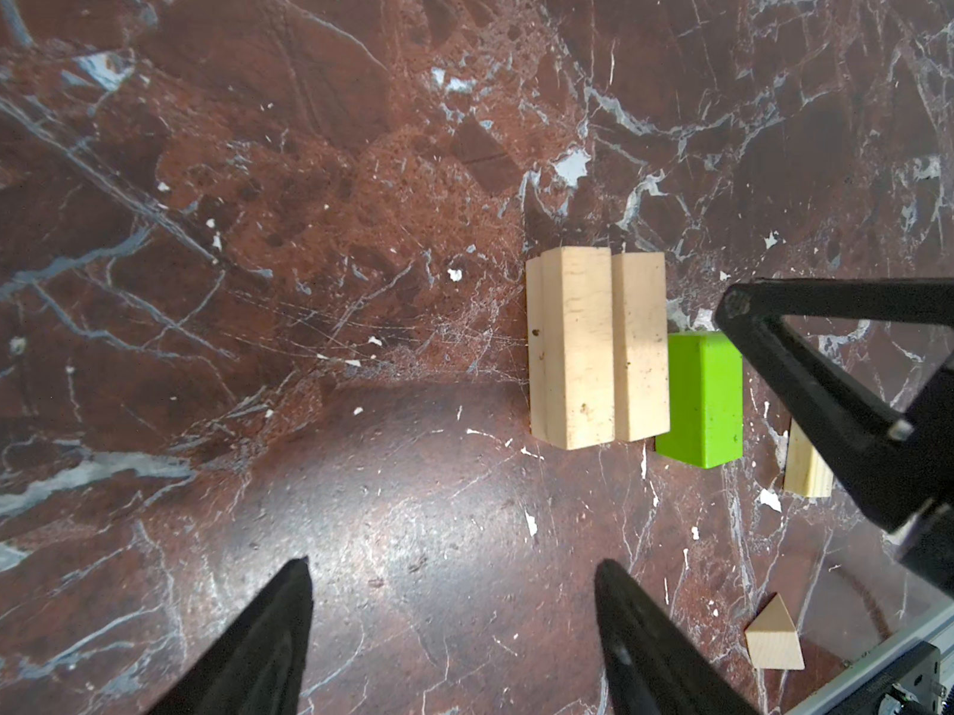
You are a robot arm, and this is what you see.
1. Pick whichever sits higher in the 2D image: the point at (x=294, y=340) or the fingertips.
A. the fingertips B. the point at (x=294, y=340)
B
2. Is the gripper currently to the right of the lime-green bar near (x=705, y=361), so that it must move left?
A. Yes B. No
B
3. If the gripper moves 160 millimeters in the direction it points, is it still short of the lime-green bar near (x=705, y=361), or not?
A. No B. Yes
A
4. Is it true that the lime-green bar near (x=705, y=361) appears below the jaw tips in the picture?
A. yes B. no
B
